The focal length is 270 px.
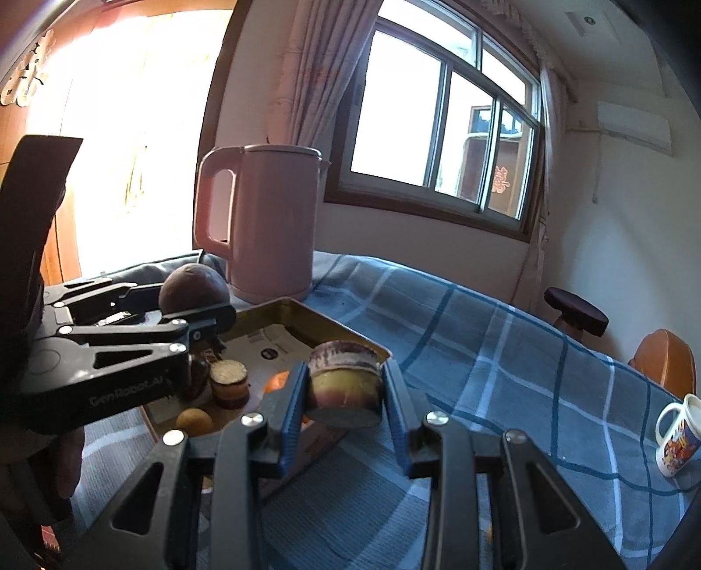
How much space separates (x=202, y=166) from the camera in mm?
307

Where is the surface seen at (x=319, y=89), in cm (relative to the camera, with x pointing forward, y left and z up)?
(76.3, 8.4, 77.8)

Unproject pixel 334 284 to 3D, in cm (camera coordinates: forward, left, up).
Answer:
(44.6, 1.4, 2.6)

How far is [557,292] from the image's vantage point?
1.593 m

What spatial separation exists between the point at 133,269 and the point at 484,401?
1.726 feet

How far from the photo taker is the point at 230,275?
15.37 inches

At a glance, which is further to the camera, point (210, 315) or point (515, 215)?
point (515, 215)

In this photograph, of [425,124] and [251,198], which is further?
[425,124]

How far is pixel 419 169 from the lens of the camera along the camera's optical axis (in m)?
1.341

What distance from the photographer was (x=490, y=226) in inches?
63.64

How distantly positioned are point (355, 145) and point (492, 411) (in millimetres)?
1166

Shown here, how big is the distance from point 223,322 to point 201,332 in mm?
22

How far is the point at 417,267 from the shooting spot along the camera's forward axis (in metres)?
1.493

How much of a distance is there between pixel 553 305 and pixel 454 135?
1.392 metres

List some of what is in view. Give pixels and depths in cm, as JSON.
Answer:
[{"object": "cut stub", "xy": [228, 381], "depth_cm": 19.1}]

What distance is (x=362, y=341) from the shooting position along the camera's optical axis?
0.256 meters

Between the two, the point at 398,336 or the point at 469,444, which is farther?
the point at 398,336

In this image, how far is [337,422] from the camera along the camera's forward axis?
109mm
